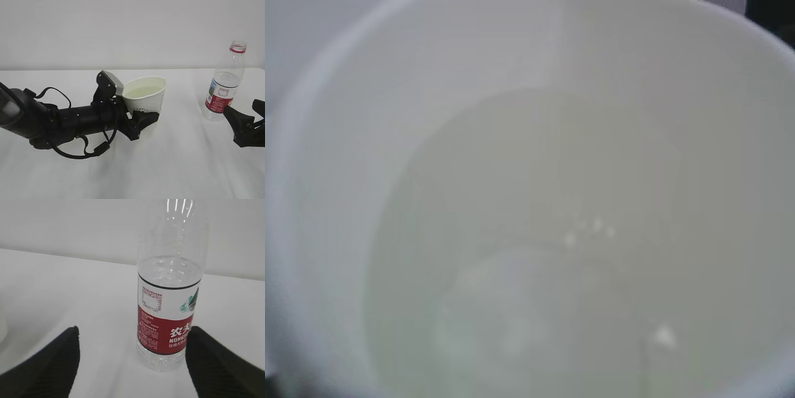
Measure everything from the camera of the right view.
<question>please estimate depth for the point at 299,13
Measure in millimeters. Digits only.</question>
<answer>328</answer>
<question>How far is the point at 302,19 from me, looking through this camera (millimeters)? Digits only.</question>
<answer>333</answer>
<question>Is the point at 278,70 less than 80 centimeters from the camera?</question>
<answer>Yes.</answer>
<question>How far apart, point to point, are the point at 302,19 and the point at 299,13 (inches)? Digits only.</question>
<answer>0.2</answer>
